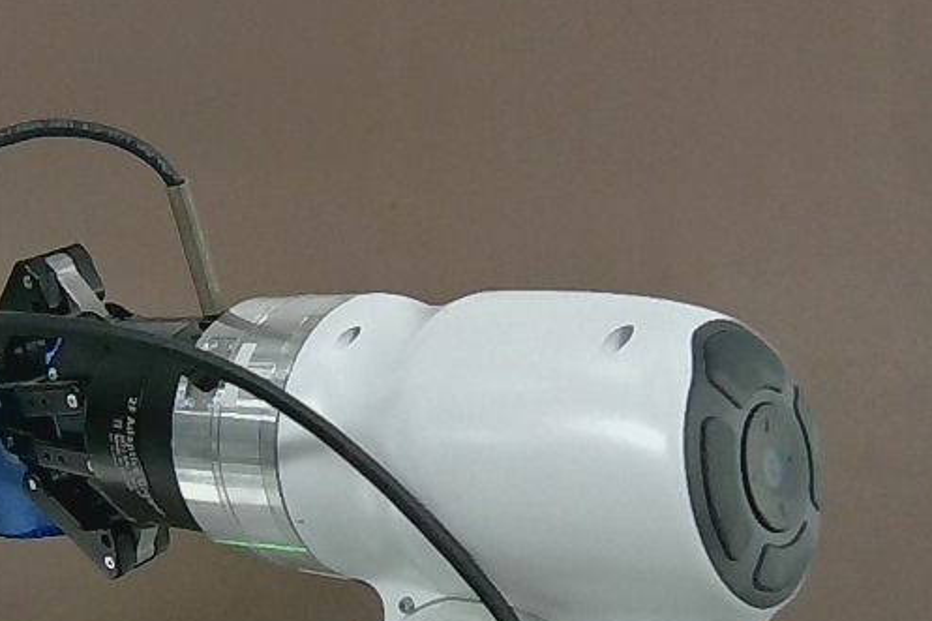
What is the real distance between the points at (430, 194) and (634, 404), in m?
0.609
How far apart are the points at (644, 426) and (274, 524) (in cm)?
12.5
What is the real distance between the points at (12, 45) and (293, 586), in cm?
42.3
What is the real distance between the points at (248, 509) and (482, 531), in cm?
8.5
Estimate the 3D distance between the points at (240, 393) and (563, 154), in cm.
56.9
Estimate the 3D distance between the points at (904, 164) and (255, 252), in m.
0.449
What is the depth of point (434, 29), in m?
0.890
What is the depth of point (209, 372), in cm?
38.3
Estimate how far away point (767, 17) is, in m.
0.891
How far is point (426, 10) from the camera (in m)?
0.890
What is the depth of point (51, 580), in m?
0.849
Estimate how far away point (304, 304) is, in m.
0.389
